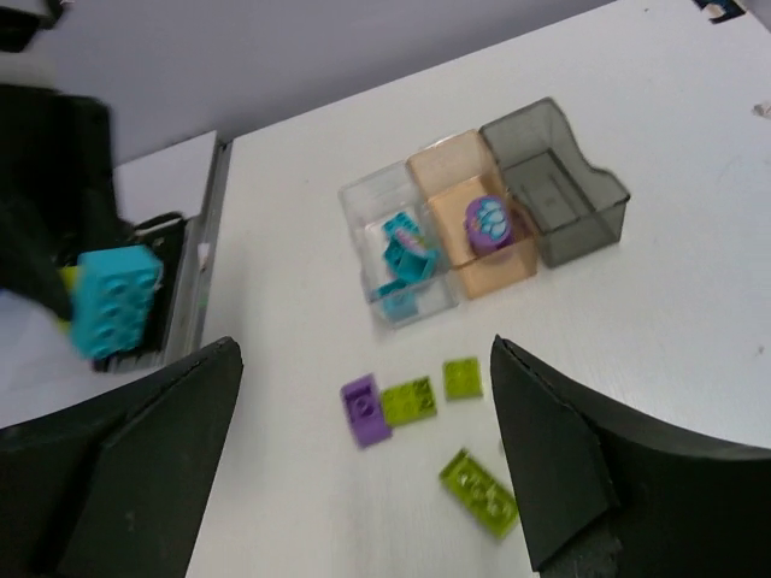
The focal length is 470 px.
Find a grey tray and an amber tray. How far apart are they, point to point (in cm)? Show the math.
Grey tray: pixel (555, 181), depth ≈ 50.7 cm
Amber tray: pixel (451, 207), depth ≈ 53.7 cm
Offset in the image plane ≈ 11.2 cm
Depth offset = 53.7 - 50.7 = 3.0 cm
Straight-line distance = √(offset in the image plane² + depth offset²) = √(11.2² + 3.0²) = 11.6 cm
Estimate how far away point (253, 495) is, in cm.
44.1
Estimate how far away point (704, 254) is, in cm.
41.5
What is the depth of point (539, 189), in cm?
50.9
